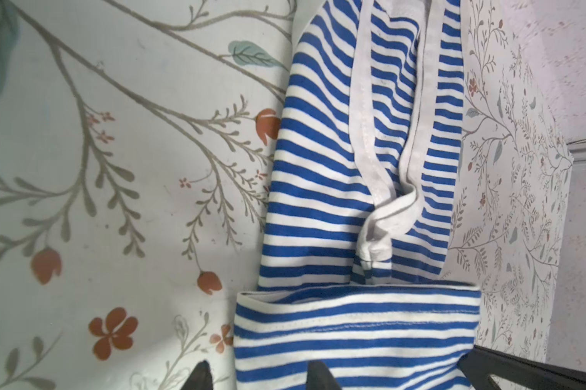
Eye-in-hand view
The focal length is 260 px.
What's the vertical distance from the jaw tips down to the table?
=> 3.0 centimeters
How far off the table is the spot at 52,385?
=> 0.0 centimeters
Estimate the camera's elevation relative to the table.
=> 10.8 centimeters
